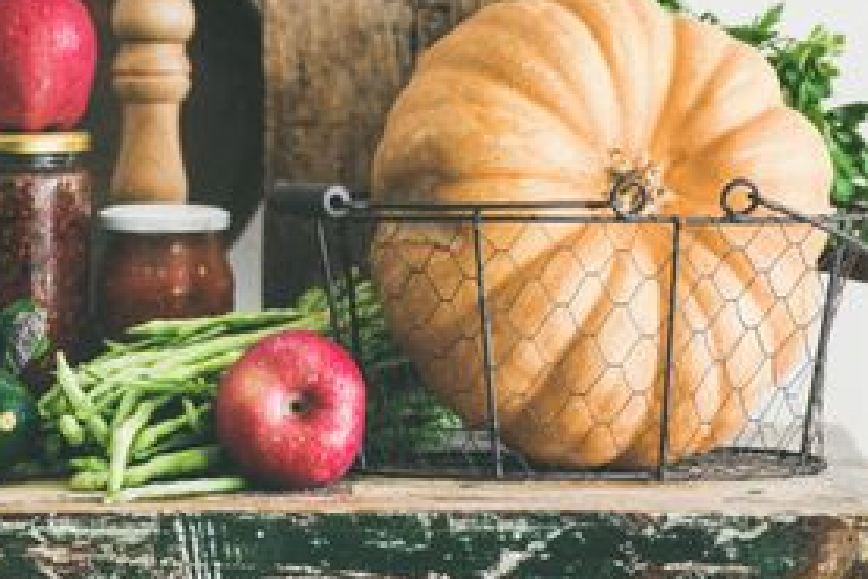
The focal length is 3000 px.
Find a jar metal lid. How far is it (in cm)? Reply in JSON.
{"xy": [23, 143], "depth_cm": 169.7}
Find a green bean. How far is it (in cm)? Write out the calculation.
Position in the image: (183, 489)
Opposite edges: (117, 495), (246, 483)
Apparent size = √((246 − 117)² + (495 − 483)²) = 130 px
Physical size ≈ 6.7 cm
Distance = focal length × physical size / apparent size = 3000 × 6.7 / 130 = 154.6 cm
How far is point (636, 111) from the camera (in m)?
1.64
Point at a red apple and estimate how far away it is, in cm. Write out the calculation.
Position in the image: (294, 410)
Opposite edges: (268, 483), (316, 335)
Apparent size = √((316 − 268)² + (483 − 335)²) = 156 px
Physical size ≈ 8.1 cm
Distance = focal length × physical size / apparent size = 3000 × 8.1 / 156 = 155.8 cm
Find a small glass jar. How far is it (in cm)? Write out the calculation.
Position in the image: (29, 224)
Opposite edges: (7, 133), (70, 357)
Apparent size = √((70 − 7)² + (357 − 133)²) = 233 px
Physical size ≈ 13.2 cm
Distance = focal length × physical size / apparent size = 3000 × 13.2 / 233 = 170.0 cm
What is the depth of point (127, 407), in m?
1.60
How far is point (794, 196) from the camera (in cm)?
164.9
